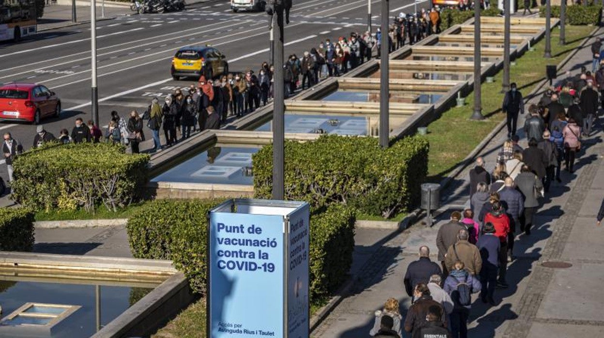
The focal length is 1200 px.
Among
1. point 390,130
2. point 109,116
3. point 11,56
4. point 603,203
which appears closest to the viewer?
point 603,203

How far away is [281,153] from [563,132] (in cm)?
1167

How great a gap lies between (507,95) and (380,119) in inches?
305

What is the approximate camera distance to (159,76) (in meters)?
51.7

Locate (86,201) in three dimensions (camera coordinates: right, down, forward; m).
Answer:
(-4.75, 0.72, 26.39)

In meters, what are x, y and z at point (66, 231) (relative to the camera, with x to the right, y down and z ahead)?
(-5.02, 1.33, 25.47)

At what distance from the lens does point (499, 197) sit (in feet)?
70.3

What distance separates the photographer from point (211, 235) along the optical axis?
15289 mm

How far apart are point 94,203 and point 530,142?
9.70 meters

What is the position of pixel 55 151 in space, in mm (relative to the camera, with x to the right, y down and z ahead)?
(-5562, -388, 27047)

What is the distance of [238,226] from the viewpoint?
1509 centimetres

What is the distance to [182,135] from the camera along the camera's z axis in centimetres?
3528

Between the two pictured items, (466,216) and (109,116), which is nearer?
(466,216)

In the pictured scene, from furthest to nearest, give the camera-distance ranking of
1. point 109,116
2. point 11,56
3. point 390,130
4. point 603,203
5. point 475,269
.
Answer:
point 11,56 → point 109,116 → point 390,130 → point 603,203 → point 475,269

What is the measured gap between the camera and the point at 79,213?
26266 millimetres

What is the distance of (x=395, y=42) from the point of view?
57.3m

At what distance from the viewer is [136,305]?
688 inches

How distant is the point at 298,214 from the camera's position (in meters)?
15.4

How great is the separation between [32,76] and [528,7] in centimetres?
3443

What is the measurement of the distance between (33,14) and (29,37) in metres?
1.74

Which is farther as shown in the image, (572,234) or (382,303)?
(572,234)

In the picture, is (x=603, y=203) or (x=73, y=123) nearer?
(x=603, y=203)

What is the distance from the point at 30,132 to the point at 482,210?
21.2 meters
